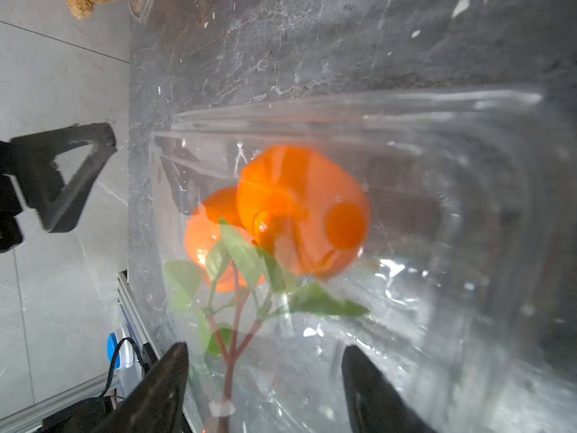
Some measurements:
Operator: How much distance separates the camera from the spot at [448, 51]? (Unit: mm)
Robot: 108
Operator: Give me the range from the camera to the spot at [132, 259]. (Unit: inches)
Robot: 18.2
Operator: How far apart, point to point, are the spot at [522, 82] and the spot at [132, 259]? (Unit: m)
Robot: 0.557
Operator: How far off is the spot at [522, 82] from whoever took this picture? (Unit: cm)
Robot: 9.6
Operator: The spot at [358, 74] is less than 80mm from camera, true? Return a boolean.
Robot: False
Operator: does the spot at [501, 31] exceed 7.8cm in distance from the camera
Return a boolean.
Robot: True
